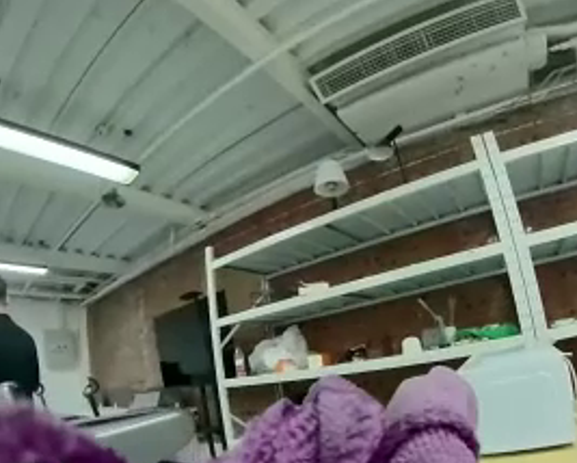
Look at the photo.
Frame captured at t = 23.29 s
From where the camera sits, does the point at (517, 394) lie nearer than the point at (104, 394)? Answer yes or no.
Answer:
yes
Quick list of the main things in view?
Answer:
Shelving, ceiling lights, AC unit, dark screen, plastic bag, fuzzy purple material, white box-like object, part of a person
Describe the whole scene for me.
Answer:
It's an indoor workspace seen at a tilt from low down, with a brick wall and a pale ribbed ceiling. White metal shelves along the wall hold a few small items, and fuzzy purple material fills the bottom of the frame. Someone in dark clothing is partly visible at the left edge.
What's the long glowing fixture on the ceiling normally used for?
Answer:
It's used to light up the room.
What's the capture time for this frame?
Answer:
23.29 s
